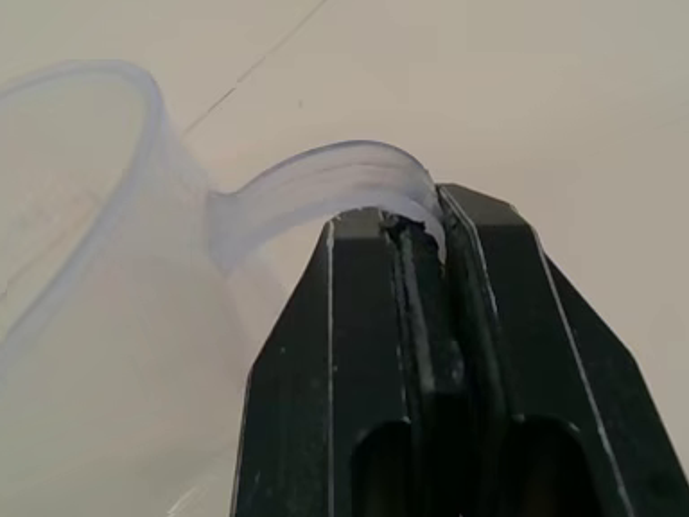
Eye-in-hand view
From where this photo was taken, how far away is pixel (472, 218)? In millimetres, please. 75mm
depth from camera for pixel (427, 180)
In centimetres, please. 8.8cm
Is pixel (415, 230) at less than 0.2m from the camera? yes
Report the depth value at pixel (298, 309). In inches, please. 2.7in
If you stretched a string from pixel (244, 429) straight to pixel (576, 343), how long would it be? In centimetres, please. 3.0cm
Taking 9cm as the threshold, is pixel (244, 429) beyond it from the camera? no
